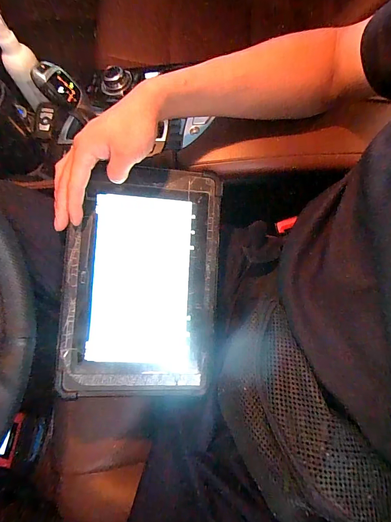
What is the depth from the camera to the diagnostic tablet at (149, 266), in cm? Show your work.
Edge pixels: (147, 167), (132, 395)
Real size across the line of sight ≈ 32.0 cm
Apparent size = √((147 − 132)² + (395 − 167)²) = 228 px
Focal length ≈ 310 px
Depth = focal length × real size / apparent size = 310 × 32.0 / 228 = 43.5 cm
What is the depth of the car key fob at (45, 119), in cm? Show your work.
Edge pixels: (47, 102), (43, 140)
Real size across the line of sight ≈ 6.8 cm
Apparent size = √((47 − 43)² + (140 − 102)²) = 38 px
Depth = focal length × real size / apparent size = 310 × 6.8 / 38 = 55.5 cm
